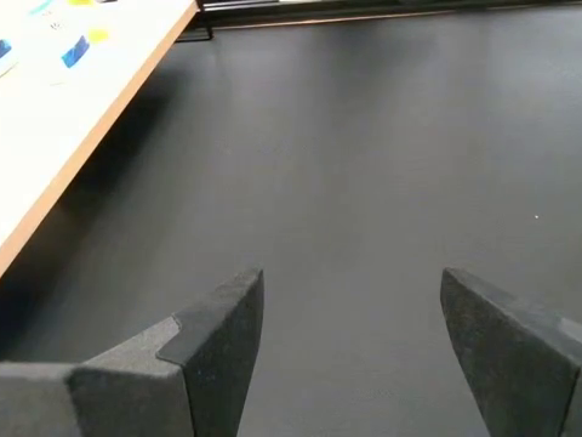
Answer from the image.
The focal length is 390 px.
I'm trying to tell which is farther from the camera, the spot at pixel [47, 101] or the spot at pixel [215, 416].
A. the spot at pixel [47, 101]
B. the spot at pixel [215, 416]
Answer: A
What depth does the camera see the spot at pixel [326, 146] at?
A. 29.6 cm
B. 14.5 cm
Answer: A
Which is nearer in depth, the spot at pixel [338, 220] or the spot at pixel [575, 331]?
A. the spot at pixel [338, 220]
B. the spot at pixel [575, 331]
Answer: B
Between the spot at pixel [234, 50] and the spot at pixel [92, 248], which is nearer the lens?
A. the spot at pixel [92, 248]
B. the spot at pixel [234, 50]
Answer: A
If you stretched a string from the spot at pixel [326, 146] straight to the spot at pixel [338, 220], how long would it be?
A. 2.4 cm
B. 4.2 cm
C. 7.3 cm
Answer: C
